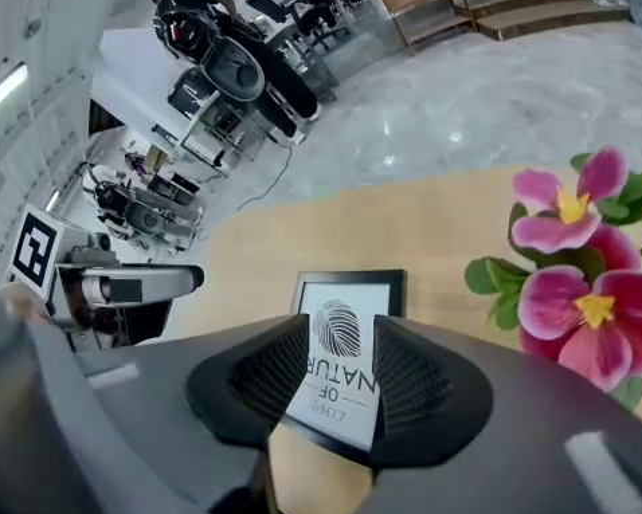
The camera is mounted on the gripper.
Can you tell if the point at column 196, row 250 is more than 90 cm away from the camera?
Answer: Yes.
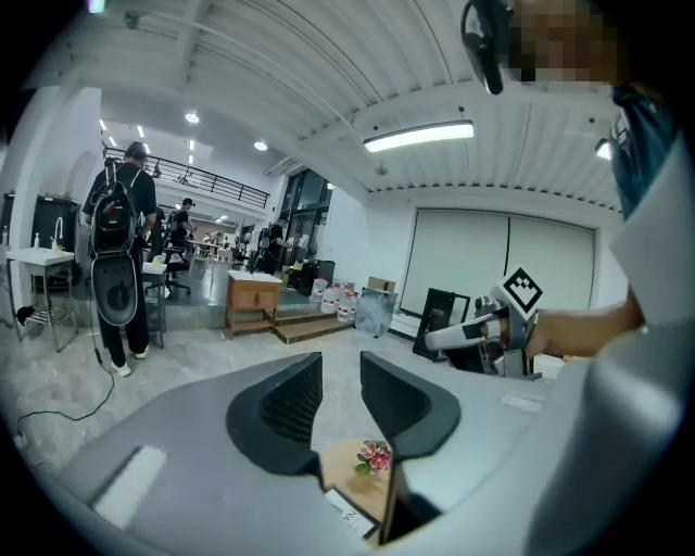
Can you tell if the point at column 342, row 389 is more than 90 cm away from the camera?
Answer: Yes.
